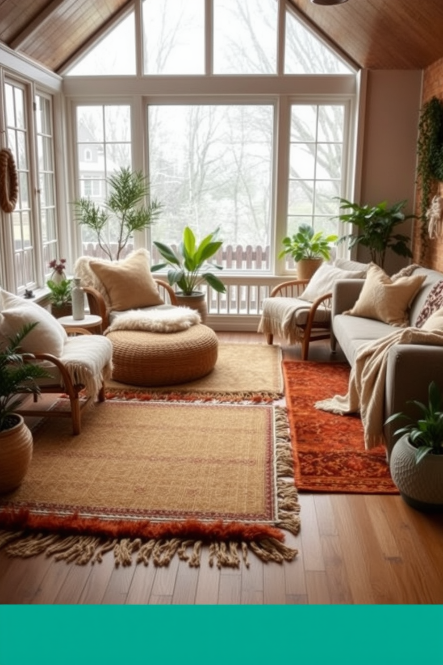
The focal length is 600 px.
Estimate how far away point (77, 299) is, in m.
4.39
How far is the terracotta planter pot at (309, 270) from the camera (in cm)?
570.3
